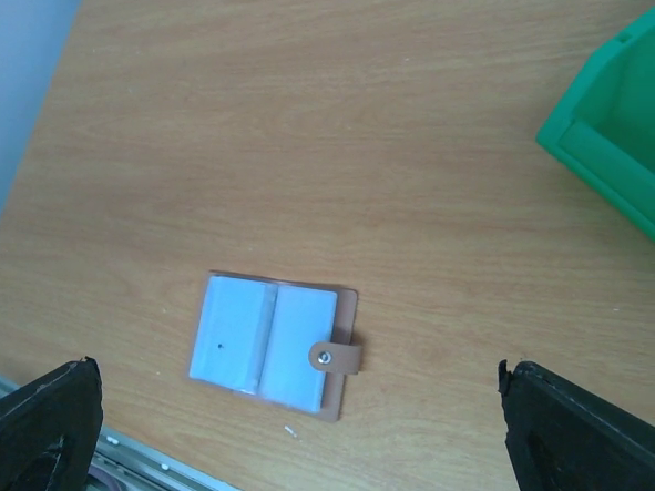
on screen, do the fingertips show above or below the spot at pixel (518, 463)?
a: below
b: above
b: above

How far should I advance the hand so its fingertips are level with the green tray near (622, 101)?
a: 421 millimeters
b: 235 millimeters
b: 235 millimeters

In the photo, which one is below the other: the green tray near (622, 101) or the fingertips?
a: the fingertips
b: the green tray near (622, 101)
a: the fingertips

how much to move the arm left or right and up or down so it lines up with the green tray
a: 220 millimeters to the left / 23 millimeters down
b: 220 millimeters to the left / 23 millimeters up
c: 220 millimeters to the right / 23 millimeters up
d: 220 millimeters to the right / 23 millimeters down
c: 220 millimeters to the right / 23 millimeters up

